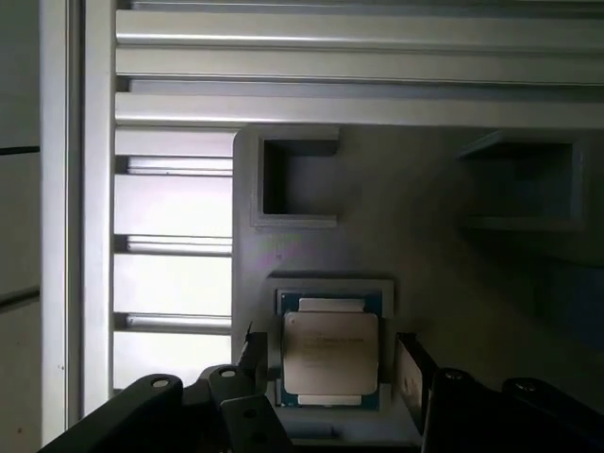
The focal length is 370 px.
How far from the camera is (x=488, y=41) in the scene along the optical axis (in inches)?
7.03

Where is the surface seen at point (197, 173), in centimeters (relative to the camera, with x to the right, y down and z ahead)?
(-5.2, -2.9, 18.5)

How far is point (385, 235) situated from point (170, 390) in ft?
0.385

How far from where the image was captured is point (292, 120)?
0.595 feet

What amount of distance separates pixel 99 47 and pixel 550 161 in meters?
0.213

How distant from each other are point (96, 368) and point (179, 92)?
0.146m

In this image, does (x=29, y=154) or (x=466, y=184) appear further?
(x=29, y=154)

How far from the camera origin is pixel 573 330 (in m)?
0.150

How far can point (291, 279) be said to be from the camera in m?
0.170

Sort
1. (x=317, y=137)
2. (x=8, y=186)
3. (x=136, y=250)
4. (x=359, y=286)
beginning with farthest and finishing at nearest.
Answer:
(x=8, y=186)
(x=136, y=250)
(x=359, y=286)
(x=317, y=137)

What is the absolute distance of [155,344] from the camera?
18.9cm

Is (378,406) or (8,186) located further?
(8,186)

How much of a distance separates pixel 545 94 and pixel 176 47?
0.598 feet

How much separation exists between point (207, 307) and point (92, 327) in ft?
0.198

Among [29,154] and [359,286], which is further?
[29,154]

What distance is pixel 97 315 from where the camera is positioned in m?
0.188

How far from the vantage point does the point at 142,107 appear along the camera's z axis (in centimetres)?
18.3

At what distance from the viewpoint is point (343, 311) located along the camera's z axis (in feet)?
0.543

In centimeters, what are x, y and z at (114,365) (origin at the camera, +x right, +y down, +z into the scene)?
(-9.7, 6.9, 19.0)

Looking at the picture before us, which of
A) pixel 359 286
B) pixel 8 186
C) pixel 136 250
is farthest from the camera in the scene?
pixel 8 186

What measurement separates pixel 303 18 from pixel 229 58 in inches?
1.60

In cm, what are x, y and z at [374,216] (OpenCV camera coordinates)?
(3.4, -0.7, 17.7)

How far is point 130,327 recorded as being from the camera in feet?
0.624
